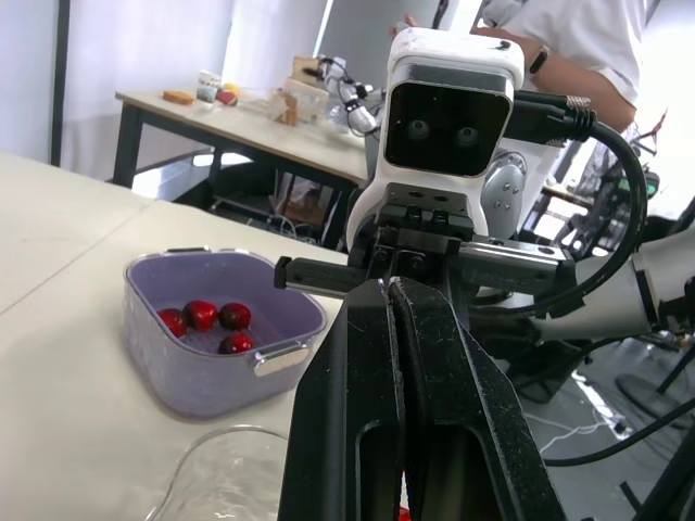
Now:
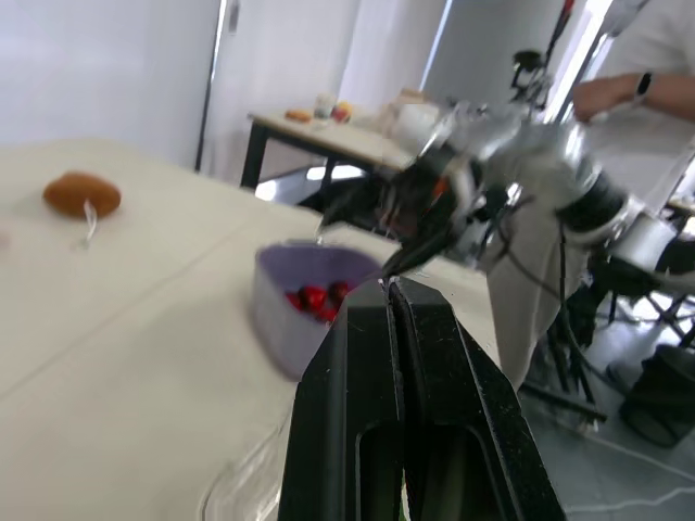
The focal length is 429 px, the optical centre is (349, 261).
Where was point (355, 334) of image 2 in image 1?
on the gripper
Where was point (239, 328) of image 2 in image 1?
[111, 360]
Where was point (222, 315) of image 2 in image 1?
[87, 346]
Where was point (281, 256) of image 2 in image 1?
[160, 269]
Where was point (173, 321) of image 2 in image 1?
[16, 363]
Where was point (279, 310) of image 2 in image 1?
[159, 341]
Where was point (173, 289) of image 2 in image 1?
[16, 318]
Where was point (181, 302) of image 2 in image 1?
[29, 335]
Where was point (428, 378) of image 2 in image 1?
on the gripper
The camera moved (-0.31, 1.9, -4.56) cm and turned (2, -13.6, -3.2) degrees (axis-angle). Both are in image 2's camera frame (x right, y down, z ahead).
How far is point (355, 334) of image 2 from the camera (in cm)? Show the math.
In image 1: it moves with the camera, so can't triangulate
Depth ≈ 6.8 cm
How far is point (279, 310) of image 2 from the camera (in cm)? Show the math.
In image 1: (159, 341)
Lens distortion: small
Corrected for the turn = (159, 341) rotated by (-2, 13.6, 3.2) degrees = (266, 343)
Shift in y = 343 − 310 = 33 px
Pixels from centre = 343 − 261 = 82 px
Depth = (focal length × move down − pixels from centre × move ahead) ÷ shift = (429 × 1.9 − 82 × (-4.56)) ÷ 33 = (815.1 − (-373.92)) ÷ 33 = 1189.02 ÷ 33 = 36.0 cm
